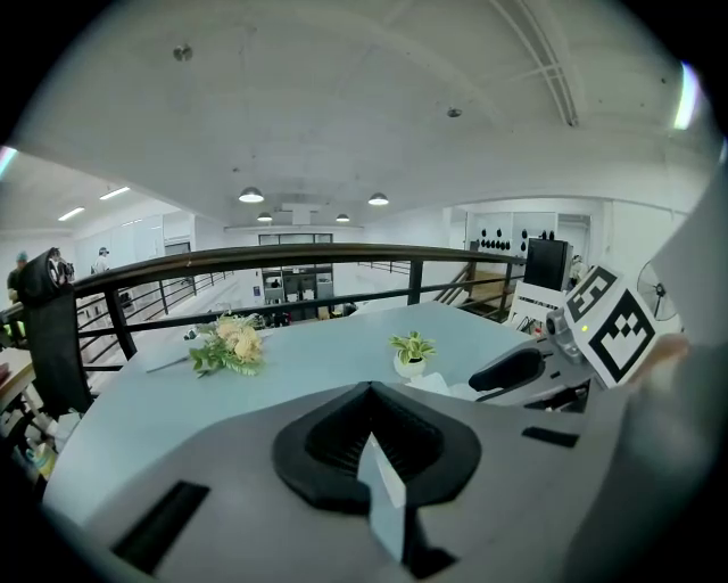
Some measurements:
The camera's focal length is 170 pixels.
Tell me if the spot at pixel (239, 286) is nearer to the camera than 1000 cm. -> Yes
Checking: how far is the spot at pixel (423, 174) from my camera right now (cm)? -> The estimated depth of the spot at pixel (423, 174) from the camera is 357.0 cm.
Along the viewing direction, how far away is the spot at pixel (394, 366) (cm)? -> The spot at pixel (394, 366) has a depth from the camera of 34.5 cm.
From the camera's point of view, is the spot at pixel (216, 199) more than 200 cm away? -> Yes
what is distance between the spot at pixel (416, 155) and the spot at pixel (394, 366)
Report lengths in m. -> The direct distance between the spot at pixel (416, 155) and the spot at pixel (394, 366) works out to 4.714 m.
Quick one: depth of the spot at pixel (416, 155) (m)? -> Along the camera's viewing axis, the spot at pixel (416, 155) is 3.338 m out.
